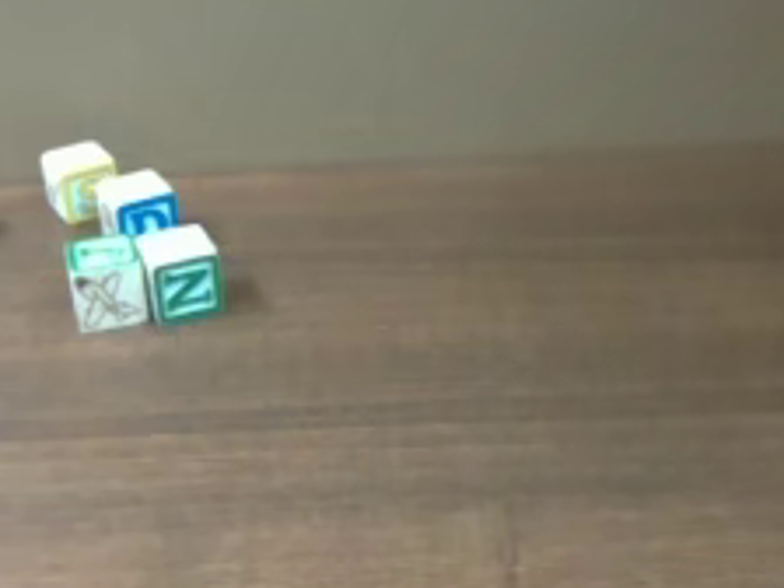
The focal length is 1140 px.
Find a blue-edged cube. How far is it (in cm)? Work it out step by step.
Pixel: (176, 253)
Opposite edges: (171, 227), (193, 316)
Apparent span = sqrt((193 - 171)^2 + (316 - 227)^2) = 92 px
True span: about 3.9 cm
Distance = focal length * true span / apparent span = 1140 * 3.9 / 92 = 48.3 cm
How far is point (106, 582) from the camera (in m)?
0.352
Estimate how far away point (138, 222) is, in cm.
53.3
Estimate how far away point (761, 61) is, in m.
0.635
